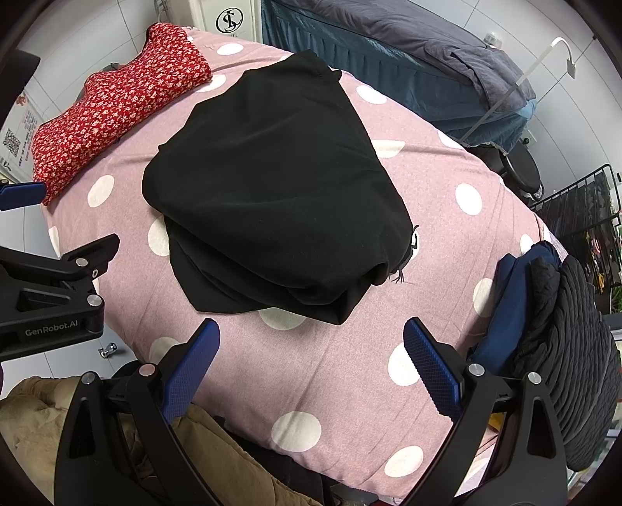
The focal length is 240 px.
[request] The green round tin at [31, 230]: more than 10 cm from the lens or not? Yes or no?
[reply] Not in frame
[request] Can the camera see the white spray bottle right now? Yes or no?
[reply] No
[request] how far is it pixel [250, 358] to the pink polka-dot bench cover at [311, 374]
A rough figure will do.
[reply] 8 cm
